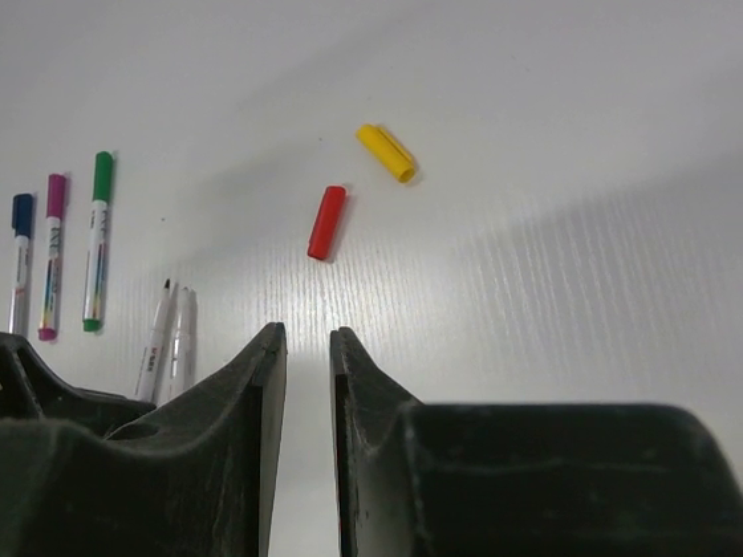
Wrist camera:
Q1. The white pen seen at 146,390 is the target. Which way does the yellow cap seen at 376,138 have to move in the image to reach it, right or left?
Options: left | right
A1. left

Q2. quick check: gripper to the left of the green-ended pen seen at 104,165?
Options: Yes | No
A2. No

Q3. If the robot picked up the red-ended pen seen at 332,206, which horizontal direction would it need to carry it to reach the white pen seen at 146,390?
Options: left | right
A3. left

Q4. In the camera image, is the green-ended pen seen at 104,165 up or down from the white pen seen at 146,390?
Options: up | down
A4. up

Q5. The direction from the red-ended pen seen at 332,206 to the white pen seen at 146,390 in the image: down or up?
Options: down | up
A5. down

